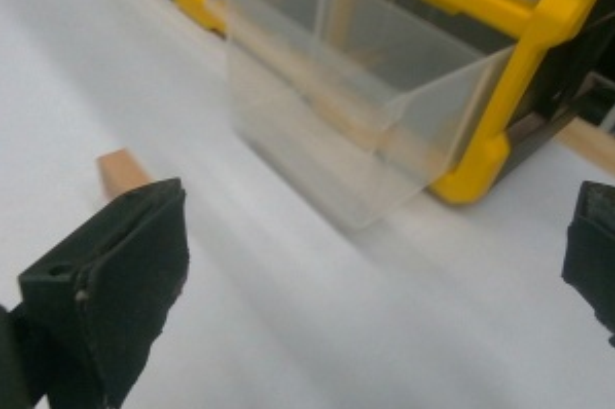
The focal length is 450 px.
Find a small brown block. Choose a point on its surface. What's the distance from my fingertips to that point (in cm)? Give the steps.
Where the fingertips would meet: at (365, 204), depth ≈ 11.2 cm
Small brown block: at (124, 175), depth ≈ 21.3 cm
Ahead = object depth - fingertip depth = 21.3 - 11.2 = 10.1 cm
Right of the fingertips ≈ -10.7 cm
Down from the fingertips ≈ -0.8 cm
Straight-line distance = sqrt(ahead^2 + right^2 + down^2) = sqrt(10.1^2 + (-10.7)^2 + (-0.8)^2) = 14.7 cm
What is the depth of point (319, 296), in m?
0.21
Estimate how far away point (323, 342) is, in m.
0.20
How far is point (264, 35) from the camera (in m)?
0.19
